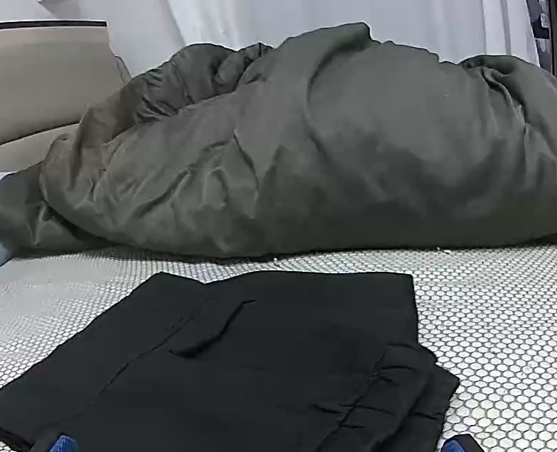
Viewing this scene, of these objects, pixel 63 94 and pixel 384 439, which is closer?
pixel 384 439

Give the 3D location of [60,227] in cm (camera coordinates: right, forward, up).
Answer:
(-38.0, 69.9, 1.0)

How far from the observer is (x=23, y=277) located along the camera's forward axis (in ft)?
2.069

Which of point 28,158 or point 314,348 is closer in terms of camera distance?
point 314,348

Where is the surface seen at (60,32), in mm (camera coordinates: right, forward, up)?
(-839, 1476, 822)

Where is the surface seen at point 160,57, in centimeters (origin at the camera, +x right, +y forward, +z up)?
(-48.0, 172.0, 73.8)

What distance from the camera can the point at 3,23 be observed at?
122.5cm

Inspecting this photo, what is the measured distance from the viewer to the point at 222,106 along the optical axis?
68.3 cm

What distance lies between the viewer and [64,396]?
0.252 meters

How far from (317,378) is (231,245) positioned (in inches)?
14.50

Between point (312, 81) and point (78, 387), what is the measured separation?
0.481m

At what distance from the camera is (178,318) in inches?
13.21

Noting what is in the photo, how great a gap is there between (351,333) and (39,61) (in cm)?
157.1

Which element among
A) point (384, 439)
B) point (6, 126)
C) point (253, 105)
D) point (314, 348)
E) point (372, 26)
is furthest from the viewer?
point (372, 26)

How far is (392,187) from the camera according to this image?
50.3 centimetres

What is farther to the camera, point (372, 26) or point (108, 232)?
point (372, 26)

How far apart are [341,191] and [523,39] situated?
4.445 ft

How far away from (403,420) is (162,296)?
0.848 ft

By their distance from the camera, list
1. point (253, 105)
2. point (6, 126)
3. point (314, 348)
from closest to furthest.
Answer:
point (314, 348)
point (253, 105)
point (6, 126)

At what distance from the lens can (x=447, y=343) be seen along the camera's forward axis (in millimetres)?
310

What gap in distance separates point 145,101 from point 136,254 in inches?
13.35

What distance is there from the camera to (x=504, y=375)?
0.262 meters

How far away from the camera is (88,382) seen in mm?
265
